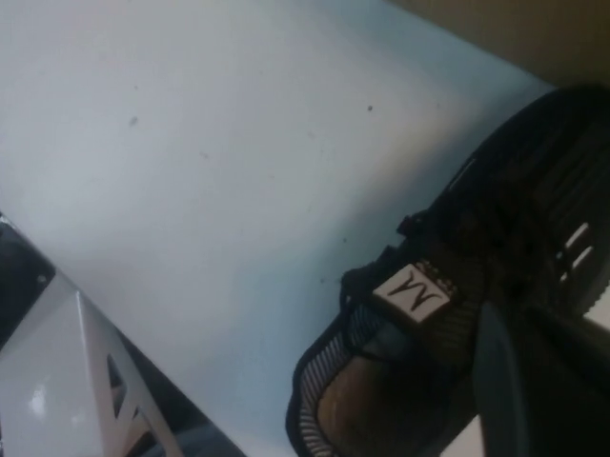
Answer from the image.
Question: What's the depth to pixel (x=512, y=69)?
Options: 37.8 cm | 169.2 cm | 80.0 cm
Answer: 37.8 cm

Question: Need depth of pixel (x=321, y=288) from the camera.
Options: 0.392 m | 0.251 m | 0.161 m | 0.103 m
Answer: 0.392 m

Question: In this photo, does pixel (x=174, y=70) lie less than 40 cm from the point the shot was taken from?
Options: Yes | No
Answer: No

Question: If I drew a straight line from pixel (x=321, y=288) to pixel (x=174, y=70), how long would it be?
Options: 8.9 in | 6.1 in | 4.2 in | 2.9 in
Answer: 8.9 in

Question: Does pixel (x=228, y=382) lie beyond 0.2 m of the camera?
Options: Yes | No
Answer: Yes

